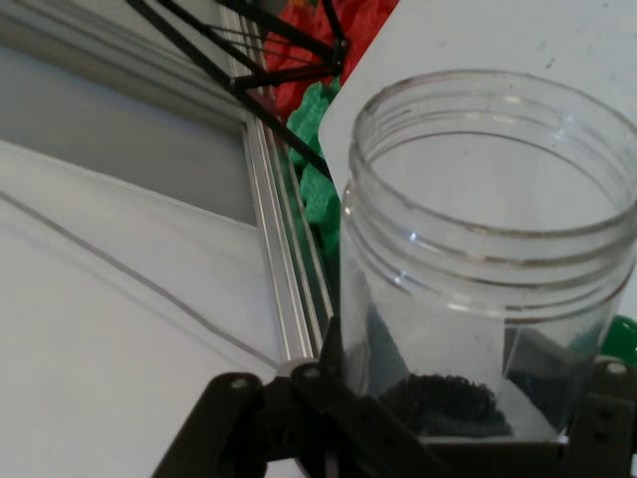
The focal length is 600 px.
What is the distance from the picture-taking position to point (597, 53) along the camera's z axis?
453 mm

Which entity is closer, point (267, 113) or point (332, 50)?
point (267, 113)

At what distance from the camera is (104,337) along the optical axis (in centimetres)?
64.3

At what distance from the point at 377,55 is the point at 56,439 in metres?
0.544

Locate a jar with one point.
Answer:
(487, 259)

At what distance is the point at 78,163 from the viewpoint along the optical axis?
0.823 m

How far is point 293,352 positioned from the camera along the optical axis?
0.720 metres

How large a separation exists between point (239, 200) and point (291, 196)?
0.095 metres

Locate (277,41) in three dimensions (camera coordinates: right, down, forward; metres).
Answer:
(-0.078, -0.388, 1.179)

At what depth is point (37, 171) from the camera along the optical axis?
2.496 feet

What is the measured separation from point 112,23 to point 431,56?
60.7cm

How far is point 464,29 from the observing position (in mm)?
603

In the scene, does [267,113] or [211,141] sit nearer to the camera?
[267,113]

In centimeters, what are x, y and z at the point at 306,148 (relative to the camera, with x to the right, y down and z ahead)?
(-1.5, -12.3, 81.1)

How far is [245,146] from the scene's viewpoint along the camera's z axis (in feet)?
3.541

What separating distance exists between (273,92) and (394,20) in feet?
1.496

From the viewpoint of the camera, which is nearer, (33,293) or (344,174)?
(33,293)

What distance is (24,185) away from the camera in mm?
730
